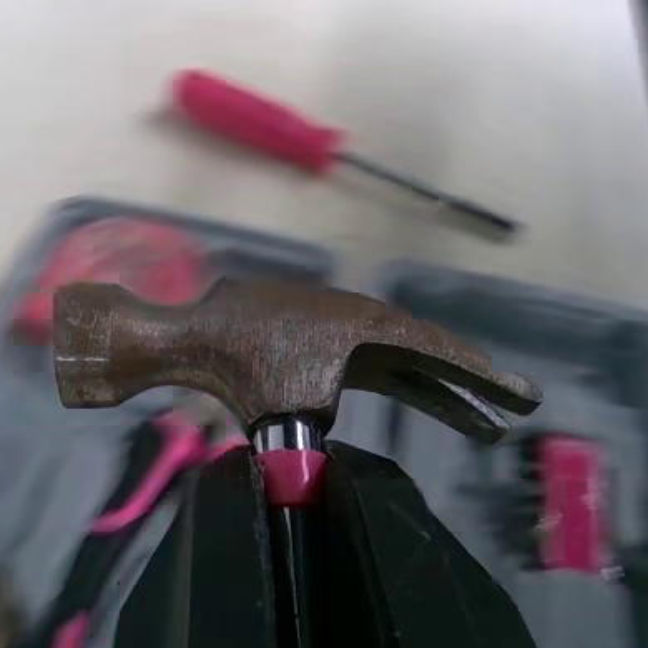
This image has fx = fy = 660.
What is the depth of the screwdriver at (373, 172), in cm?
31.1
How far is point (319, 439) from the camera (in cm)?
9.8
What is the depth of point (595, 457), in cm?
21.4
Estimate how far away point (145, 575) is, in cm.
7.1
